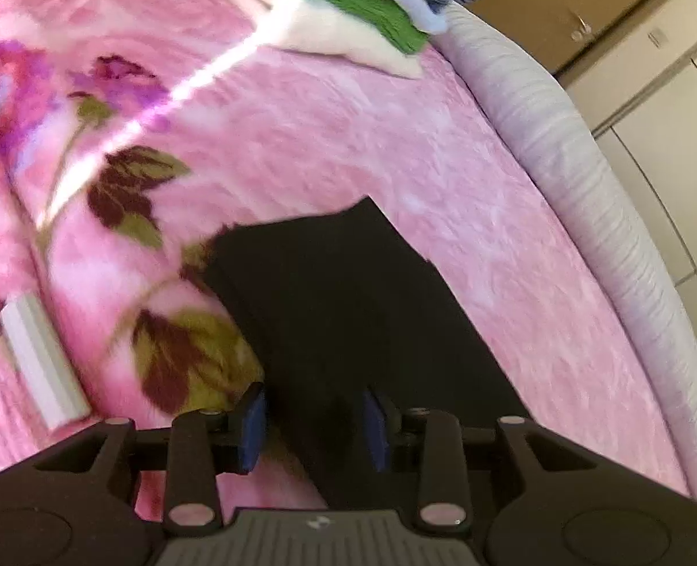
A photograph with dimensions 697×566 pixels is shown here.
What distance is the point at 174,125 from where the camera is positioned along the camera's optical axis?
197 mm

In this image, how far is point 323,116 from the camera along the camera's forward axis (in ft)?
1.03

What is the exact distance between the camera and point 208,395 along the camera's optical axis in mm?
145

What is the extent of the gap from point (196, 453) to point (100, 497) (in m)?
0.02

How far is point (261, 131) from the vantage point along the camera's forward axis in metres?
0.25

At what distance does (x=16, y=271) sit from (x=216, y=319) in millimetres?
82

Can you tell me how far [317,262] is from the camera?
0.675 ft

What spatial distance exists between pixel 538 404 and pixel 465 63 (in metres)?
0.68

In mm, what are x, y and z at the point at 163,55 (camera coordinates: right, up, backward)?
(-110, 140, -217)

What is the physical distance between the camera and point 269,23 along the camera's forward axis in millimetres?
309

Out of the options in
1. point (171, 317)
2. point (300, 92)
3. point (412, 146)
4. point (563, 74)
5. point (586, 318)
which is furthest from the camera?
point (563, 74)

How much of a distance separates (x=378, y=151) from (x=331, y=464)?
0.27 meters

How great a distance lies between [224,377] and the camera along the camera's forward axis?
152 mm

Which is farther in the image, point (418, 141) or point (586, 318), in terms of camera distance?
point (586, 318)

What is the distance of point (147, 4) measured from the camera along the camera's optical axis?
23.1 centimetres

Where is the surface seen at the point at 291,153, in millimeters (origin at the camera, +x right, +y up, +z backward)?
(-35, 80, -256)

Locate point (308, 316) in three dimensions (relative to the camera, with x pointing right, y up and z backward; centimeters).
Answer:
(-1.7, -1.4, -18.3)

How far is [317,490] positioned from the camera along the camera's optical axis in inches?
5.90

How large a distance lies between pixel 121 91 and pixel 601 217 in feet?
2.66

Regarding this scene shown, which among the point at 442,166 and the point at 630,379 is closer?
the point at 442,166

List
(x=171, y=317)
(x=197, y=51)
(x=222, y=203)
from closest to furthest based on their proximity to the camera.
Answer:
(x=171, y=317)
(x=222, y=203)
(x=197, y=51)

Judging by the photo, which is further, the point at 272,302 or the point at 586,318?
the point at 586,318

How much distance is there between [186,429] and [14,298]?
0.09 metres
